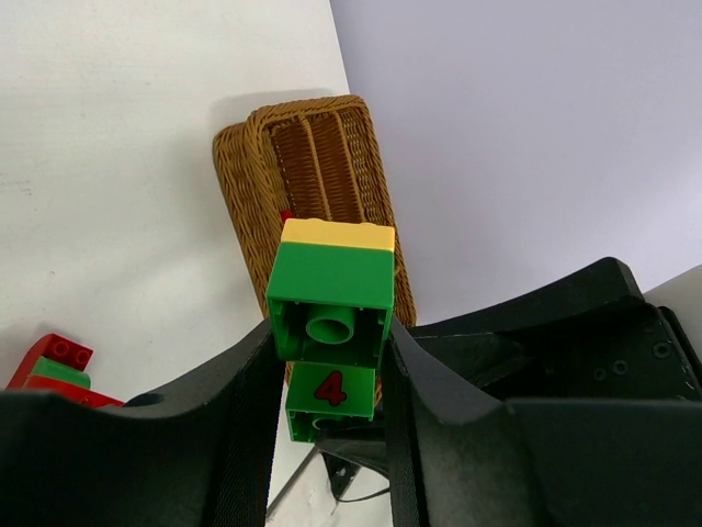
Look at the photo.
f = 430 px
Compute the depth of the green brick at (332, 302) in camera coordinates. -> ~10.2 cm
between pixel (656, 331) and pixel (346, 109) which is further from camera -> pixel (346, 109)
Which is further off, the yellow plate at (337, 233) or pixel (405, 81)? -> pixel (405, 81)
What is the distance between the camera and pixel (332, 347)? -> ~12.5 cm
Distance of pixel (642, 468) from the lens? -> ~3.1 cm
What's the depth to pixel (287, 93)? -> ~56.5 cm
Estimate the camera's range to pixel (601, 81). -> ~60.3 cm
